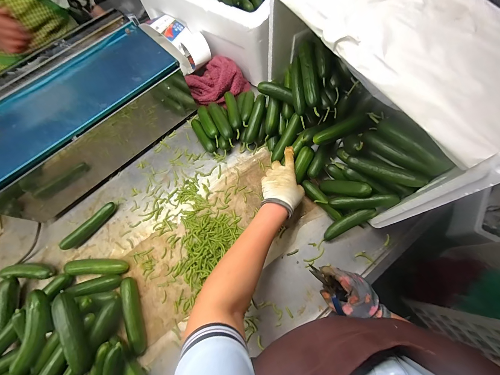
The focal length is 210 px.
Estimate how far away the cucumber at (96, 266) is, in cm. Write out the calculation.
Edge pixels: (63, 268), (129, 265)
Actual span ≈ 14.8 cm
Apparent span = √((129 - 63)² + (268 - 265)²) = 66 px
Distance = focal length × actual span / apparent span = 210 × 14.8 / 66 = 47.1 cm
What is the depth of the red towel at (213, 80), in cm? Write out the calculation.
Edge pixels: (193, 98), (240, 68)
Actual span ≈ 15.7 cm
Apparent span = √((240 - 193)² + (98 - 68)²) = 56 px
Distance = focal length × actual span / apparent span = 210 × 15.7 / 56 = 58.9 cm
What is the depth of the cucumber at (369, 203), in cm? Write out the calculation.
Edge pixels: (329, 204), (400, 200)
Actual span ≈ 14.7 cm
Apparent span = √((400 - 329)² + (204 - 200)²) = 71 px
Distance = focal length × actual span / apparent span = 210 × 14.7 / 71 = 43.5 cm
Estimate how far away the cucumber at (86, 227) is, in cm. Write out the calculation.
Edge pixels: (61, 249), (117, 204)
Actual span ≈ 17.3 cm
Apparent span = √((117 - 61)² + (249 - 204)²) = 72 px
Distance = focal length × actual span / apparent span = 210 × 17.3 / 72 = 50.5 cm
